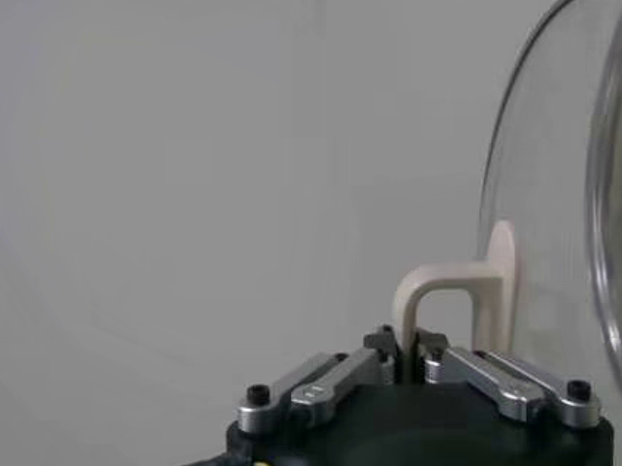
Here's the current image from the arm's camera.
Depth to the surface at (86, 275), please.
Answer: 62.1 cm
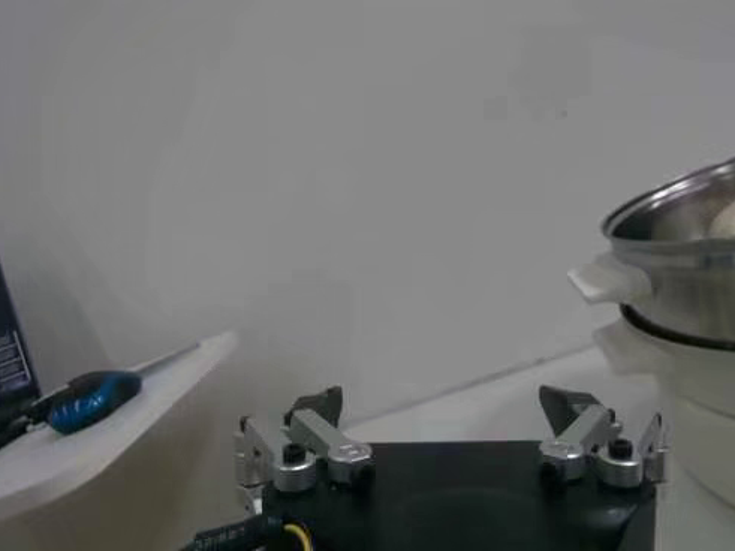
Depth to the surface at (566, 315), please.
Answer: 68.1 cm
